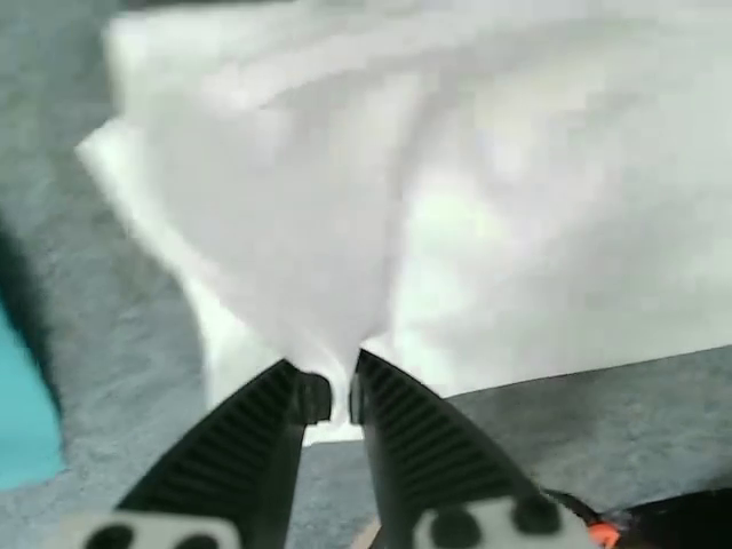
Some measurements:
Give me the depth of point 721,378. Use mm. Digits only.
216
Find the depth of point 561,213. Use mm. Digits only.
157
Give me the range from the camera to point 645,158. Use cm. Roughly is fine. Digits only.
16
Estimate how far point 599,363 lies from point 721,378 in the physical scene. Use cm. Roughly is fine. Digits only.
6
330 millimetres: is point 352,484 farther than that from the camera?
nope
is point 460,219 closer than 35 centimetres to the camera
yep
